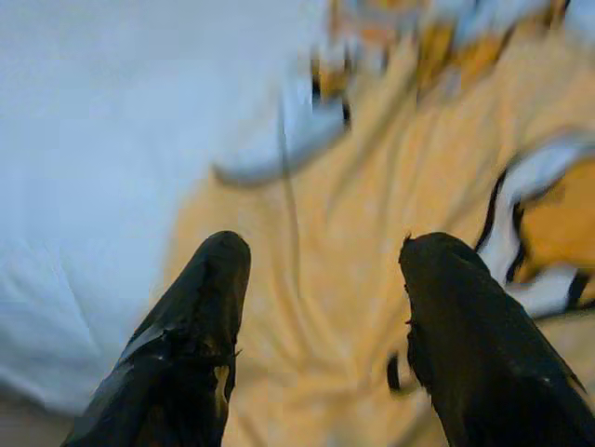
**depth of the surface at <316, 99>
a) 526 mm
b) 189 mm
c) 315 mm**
c)

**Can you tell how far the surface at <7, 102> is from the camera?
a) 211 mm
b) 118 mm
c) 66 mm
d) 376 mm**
d)

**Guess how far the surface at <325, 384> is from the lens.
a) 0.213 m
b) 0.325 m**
a)

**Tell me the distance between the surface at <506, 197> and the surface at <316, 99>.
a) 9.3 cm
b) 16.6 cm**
b)

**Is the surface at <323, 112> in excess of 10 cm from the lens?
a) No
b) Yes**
b)

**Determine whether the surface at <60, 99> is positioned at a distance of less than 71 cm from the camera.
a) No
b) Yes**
b)

